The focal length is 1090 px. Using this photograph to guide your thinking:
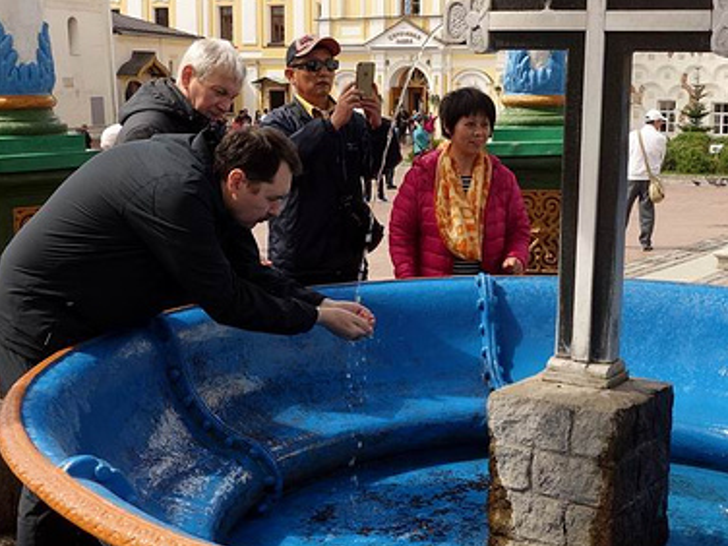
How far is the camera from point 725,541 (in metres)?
3.54

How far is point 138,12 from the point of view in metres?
56.1

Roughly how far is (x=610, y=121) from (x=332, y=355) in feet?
5.61

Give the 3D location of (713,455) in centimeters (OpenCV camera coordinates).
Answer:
(134, 70, 413)

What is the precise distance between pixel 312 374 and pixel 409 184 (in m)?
1.15

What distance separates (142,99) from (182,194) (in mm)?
1057

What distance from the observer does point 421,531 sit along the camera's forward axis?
366 centimetres

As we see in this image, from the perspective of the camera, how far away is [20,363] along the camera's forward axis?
141 inches

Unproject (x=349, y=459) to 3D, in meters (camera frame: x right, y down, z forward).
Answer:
(-0.05, 0.72, 4.22)

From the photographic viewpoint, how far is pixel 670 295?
4.39 metres

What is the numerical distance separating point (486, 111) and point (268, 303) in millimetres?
1771

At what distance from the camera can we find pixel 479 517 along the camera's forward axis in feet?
12.4

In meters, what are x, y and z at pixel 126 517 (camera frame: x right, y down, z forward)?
(-0.49, 0.50, 2.28)

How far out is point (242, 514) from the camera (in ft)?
12.3

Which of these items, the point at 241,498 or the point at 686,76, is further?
the point at 686,76

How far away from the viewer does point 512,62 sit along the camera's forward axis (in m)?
6.66

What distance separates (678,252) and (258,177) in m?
11.3

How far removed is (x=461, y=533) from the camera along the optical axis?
365cm

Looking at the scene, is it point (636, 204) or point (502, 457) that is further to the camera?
point (636, 204)

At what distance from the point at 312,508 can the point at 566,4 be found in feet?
6.37

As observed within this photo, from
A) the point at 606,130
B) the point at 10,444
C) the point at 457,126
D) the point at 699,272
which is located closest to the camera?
the point at 10,444

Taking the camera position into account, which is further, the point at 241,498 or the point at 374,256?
the point at 374,256

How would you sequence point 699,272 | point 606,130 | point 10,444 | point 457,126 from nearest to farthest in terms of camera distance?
point 10,444
point 606,130
point 457,126
point 699,272
